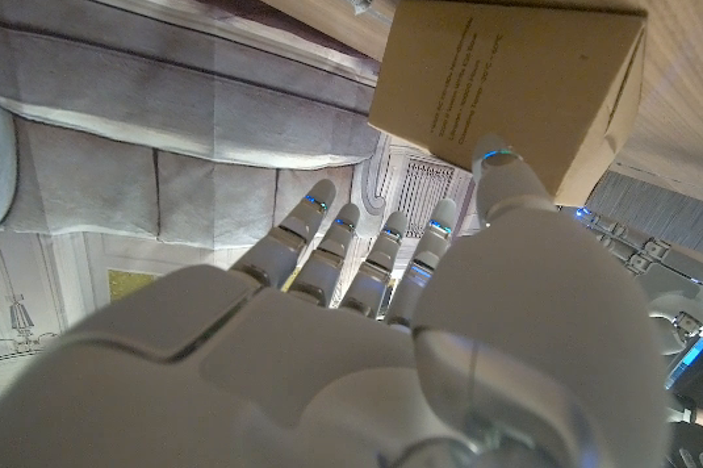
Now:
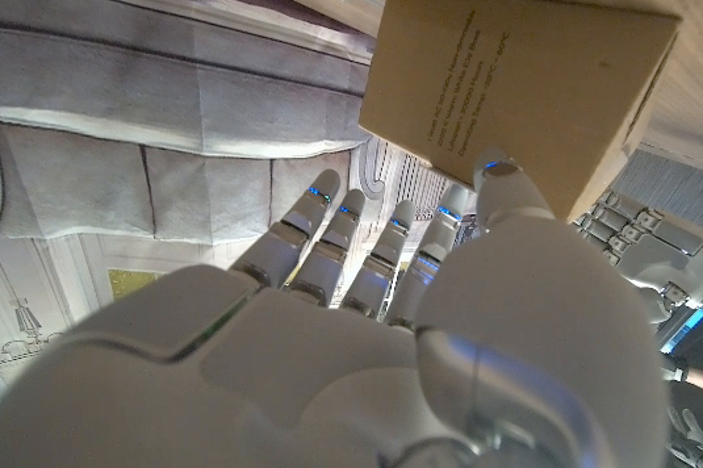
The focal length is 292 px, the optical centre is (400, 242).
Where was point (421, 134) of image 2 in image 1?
[424, 127]
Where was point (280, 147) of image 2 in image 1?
[287, 158]
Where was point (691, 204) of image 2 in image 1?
[684, 237]
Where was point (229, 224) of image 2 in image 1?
[232, 229]
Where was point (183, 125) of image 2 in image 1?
[196, 132]
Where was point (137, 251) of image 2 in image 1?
[139, 252]
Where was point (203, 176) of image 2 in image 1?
[211, 182]
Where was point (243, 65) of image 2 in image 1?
[258, 79]
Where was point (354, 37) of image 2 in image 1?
[361, 61]
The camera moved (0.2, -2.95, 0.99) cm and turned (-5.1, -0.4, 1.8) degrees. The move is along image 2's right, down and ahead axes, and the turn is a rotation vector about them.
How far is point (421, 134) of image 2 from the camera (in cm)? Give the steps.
Match in image 1: (424, 127)
Lens distortion: small, but non-square pixels can throw off triangulation
Depth: about 18.6 cm
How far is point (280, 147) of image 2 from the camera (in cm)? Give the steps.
Match in image 1: (287, 158)
Lens distortion: small, but non-square pixels can throw off triangulation
Depth: about 52.5 cm
